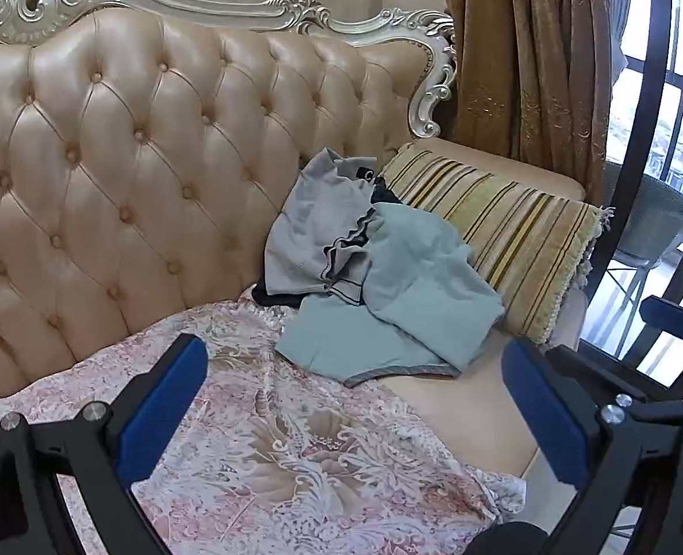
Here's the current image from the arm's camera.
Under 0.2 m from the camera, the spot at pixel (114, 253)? no
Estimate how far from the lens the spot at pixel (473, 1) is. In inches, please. I'd estimate 27.5 in.
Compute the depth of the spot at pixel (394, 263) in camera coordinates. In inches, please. Estimated at 24.6 in.
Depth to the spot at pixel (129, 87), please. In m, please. About 0.472 m from the camera.
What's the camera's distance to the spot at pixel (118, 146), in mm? Around 491 mm.
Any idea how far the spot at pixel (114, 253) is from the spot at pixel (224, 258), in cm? Close to 23.7 cm.
